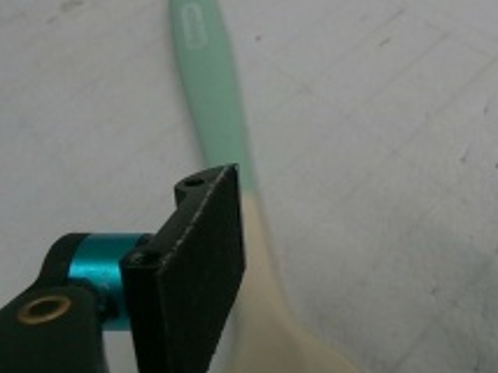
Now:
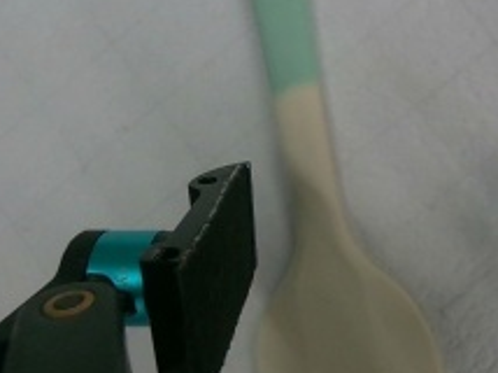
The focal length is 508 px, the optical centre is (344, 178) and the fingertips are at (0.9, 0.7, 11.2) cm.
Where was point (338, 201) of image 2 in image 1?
[275, 287]
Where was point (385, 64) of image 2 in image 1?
[309, 178]
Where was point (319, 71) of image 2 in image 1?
[256, 188]
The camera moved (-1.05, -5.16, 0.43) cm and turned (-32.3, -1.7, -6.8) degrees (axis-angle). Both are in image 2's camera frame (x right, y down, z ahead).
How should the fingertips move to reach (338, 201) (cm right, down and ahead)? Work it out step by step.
Same point in image 1: (275, 287)
Lens distortion: small
Corrected for the turn = (275, 287) rotated by (32.3, 1.7, 6.8) degrees = (293, -17)
Shift in y = -17 - 201 = -218 px
Pixels from centre = -17 - 178 = -195 px
Depth = (focal length * move down - pixels from centre * move ahead) / shift = (508 * (-5.16) - (-195) * 0.43) / (-218) = (-2621.28 - (-83.85)) / (-218) = -2537.43 / (-218) = 11.6 cm
Right of the camera = (x - centre x) * depth / focal length = (338 - 344) * 11.6 / 508 = -0.1 cm
Down from the camera = (y - centre y) * depth / focal length = (201 - 178) * 11.6 / 508 = 0.5 cm
Offset = (right, down, depth) - fingertips = (-0.1, 0.5, 11.6) - (0.9, 0.7, 11.2) = (-1.0, -0.2, 0.4) cm
Between the fingers? yes
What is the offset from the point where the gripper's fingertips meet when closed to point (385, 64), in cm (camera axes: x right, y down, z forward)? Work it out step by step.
Same point in image 1: (309, 178)
Lens distortion: small
Corrected for the turn = (309, 178) rotated by (32.3, 1.7, 6.8) degrees = (339, -146)
Shift in y = -146 - 64 = -210 px
Pixels from centre = -146 - 178 = -324 px
Depth = (focal length * move down - pixels from centre * move ahead) / shift = (508 * (-5.16) - (-324) * 0.43) / (-210) = (-2621.28 - (-139.32)) / (-210) = -2481.96 / (-210) = 11.8 cm
Right of the camera = (x - centre x) * depth / focal length = (385 - 344) * 11.8 / 508 = 1.0 cm
Down from the camera = (y - centre y) * depth / focal length = (64 - 178) * 11.8 / 508 = -2.6 cm
Offset = (right, down, depth) - fingertips = (1.0, -2.6, 11.8) - (0.9, 0.7, 11.2) = (0.1, -3.3, 0.6) cm
Between the fingers? no
